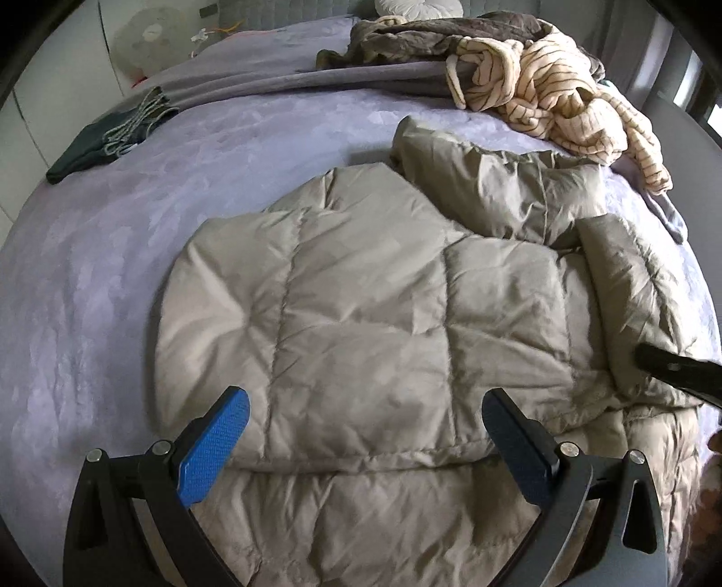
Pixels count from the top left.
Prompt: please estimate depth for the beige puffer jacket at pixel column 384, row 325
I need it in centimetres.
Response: 15.5

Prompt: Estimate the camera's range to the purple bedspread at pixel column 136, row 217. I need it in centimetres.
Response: 23.0

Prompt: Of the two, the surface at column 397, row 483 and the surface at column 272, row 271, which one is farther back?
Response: surface at column 272, row 271

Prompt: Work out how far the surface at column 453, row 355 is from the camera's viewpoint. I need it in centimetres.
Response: 14.7

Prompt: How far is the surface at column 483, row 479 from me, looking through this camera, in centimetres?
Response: 12.5

